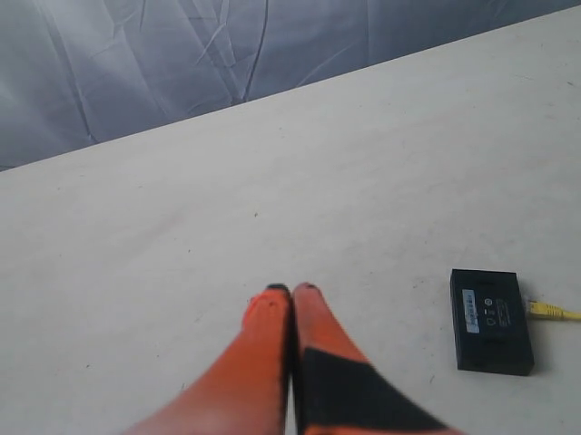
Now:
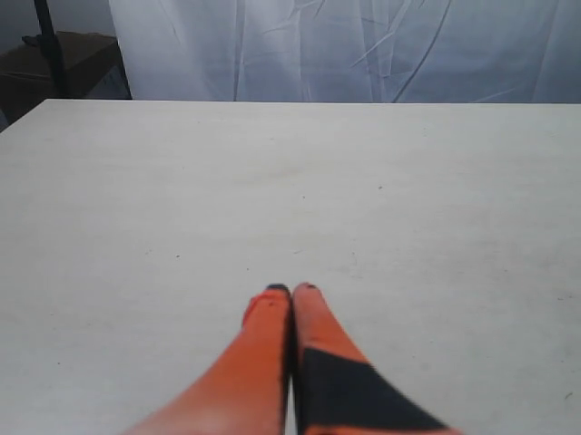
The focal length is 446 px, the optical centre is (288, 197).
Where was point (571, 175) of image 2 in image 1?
[408, 146]
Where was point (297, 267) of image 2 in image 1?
[201, 335]
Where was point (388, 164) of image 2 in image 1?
[257, 183]
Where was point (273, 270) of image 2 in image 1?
[181, 346]
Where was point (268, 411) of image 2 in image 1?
on the gripper
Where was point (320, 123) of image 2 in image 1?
[182, 150]
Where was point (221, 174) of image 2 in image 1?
[102, 248]
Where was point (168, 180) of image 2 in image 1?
[49, 275]
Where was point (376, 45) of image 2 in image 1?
[212, 39]
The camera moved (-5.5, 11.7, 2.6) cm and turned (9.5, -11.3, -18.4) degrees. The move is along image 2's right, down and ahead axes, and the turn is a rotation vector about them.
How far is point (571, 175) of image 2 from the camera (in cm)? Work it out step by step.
Match in image 1: (408, 146)
Lens distortion: small
Corrected for the turn = (408, 146) rotated by (-9.5, 11.3, 18.4) degrees = (507, 277)
Parallax in y = 277 - 175 = 102 px
Pixels from centre = 277 - 197 = 80 px
Depth = (focal length · move down - pixels from centre · move ahead) / parallax = (446 · 11.7 - 80 · 2.6) / 102 = (5218.2 - 208) / 102 = 5010.2 / 102 = 49.1 cm
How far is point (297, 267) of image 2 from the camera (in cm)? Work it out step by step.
Match in image 1: (201, 335)
Lens distortion: small
Corrected for the turn = (201, 335) rotated by (-9.5, 11.3, 18.4) degrees = (234, 392)
Parallax in y = 392 - 267 = 125 px
Pixels from centre = 392 - 197 = 195 px
Depth = (focal length · move down - pixels from centre · move ahead) / parallax = (446 · 11.7 - 195 · 2.6) / 125 = (5218.2 - 507) / 125 = 4711.2 / 125 = 37.7 cm
